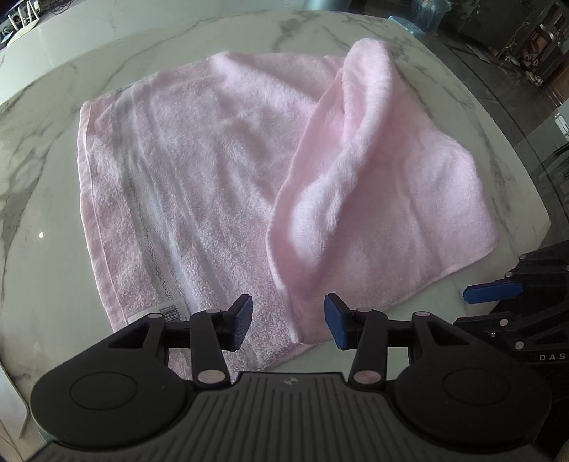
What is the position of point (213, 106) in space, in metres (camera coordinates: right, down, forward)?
(-0.078, -0.134, 0.242)

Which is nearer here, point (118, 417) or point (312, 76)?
point (118, 417)

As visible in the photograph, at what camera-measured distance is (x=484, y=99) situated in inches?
49.90

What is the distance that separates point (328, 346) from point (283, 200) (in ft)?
0.384

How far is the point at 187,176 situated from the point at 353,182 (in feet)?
0.450

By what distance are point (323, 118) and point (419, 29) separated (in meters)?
1.623

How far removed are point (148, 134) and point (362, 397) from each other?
0.270 m

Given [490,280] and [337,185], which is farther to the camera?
[490,280]

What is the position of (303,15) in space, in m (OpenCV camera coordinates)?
(0.027, -0.413, 0.369)

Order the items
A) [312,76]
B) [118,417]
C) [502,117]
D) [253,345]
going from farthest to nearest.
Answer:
[502,117] > [312,76] > [253,345] > [118,417]

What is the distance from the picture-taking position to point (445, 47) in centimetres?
146.8

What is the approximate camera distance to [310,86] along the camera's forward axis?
283mm

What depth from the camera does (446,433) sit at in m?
0.035

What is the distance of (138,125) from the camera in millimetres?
226

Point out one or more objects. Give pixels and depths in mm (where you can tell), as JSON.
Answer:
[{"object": "white label", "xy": [172, 311], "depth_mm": 172}, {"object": "pink towel", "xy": [221, 198], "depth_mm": 209}, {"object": "marble table", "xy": [42, 149]}]

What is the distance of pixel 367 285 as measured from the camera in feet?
0.665

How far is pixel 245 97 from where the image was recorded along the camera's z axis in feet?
0.825

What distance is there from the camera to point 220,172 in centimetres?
21.6
